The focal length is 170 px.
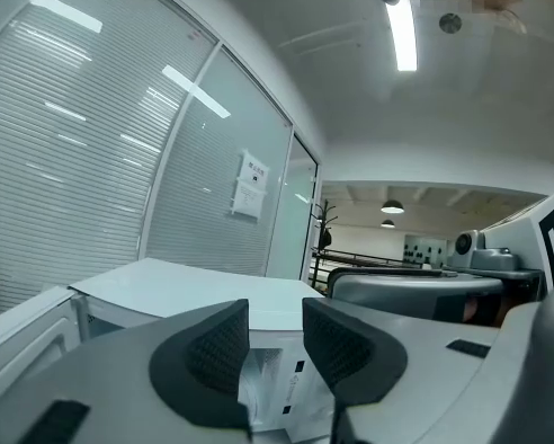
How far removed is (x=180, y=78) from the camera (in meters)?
0.732

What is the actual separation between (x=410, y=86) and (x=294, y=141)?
6.252 ft

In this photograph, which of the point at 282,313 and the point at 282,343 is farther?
the point at 282,313

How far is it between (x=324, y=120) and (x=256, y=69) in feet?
5.507

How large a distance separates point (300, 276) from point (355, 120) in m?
2.617

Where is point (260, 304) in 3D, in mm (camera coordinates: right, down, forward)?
(-27, 138, 269)

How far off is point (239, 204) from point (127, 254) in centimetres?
79.3

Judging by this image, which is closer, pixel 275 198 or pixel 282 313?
pixel 282 313

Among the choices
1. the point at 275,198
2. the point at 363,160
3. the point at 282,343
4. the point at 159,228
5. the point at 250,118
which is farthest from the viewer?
the point at 363,160

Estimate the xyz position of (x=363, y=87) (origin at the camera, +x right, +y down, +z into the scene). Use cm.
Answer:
(126.9, -196.2, 195.2)

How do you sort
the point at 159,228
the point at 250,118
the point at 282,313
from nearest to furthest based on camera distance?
the point at 282,313, the point at 159,228, the point at 250,118

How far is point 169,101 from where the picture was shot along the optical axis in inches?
28.42

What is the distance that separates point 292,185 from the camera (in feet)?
6.404

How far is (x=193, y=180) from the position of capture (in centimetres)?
94.1

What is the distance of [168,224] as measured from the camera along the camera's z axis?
2.776 feet

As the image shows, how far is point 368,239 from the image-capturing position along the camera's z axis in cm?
449.7

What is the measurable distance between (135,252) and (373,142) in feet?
9.725

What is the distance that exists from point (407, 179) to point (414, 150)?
473 mm

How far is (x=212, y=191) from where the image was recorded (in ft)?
3.484

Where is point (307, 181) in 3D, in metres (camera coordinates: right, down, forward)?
(0.429, -0.553, 2.306)

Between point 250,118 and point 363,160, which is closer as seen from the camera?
point 250,118

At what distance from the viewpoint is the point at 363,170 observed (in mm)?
2266

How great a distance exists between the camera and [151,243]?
2.538 ft
